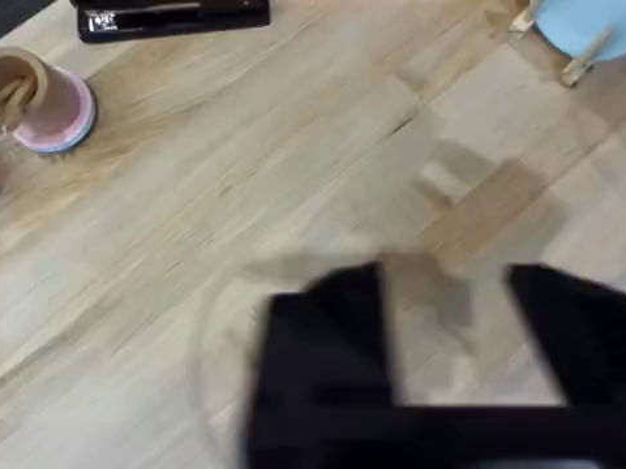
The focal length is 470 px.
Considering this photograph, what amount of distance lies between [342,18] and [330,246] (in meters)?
0.230

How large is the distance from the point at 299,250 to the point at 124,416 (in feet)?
0.686

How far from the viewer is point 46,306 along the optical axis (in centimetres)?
43.8

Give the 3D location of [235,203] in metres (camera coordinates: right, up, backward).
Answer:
(-0.072, 0.029, -0.448)

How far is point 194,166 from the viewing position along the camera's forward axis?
45.5 centimetres

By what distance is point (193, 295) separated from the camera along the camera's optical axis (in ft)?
1.428

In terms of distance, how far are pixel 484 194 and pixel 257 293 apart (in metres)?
0.231

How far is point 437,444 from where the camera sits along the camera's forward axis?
10.3 centimetres

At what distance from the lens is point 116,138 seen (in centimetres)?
46.2

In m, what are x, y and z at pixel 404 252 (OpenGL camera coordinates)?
(0.085, -0.016, -0.435)

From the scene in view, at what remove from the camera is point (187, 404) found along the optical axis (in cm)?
42.0

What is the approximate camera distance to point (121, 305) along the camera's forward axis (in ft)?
1.430

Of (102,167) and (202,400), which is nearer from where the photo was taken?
(202,400)

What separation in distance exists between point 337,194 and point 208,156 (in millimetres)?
128

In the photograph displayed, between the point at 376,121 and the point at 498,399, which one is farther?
the point at 376,121

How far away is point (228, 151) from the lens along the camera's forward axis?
45.7 centimetres

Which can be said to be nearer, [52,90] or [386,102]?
[52,90]

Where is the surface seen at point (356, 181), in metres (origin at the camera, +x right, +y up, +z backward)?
(0.042, 0.050, -0.447)

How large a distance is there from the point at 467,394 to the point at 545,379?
0.234 ft

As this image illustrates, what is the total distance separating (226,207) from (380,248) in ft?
0.486

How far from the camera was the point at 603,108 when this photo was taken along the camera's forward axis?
1.479 feet
